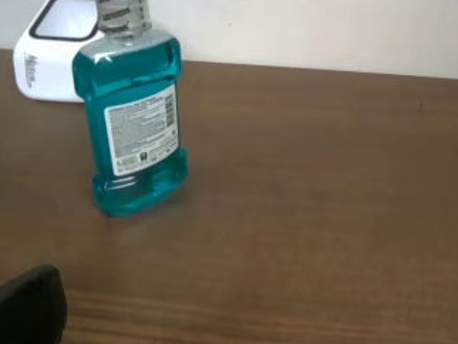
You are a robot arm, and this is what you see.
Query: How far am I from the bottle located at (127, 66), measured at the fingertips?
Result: It's 24.6cm.
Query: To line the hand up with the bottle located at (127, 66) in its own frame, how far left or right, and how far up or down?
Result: You'd move 10.6cm left and 2.2cm down.
